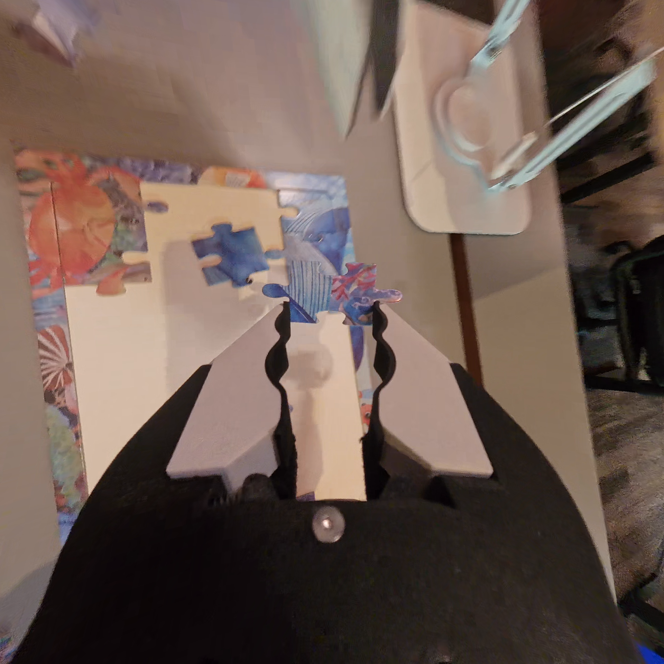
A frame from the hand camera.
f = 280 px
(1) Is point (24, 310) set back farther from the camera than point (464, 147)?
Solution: No.
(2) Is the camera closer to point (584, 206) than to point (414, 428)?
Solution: No.
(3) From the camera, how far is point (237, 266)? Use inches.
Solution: Around 8 inches.
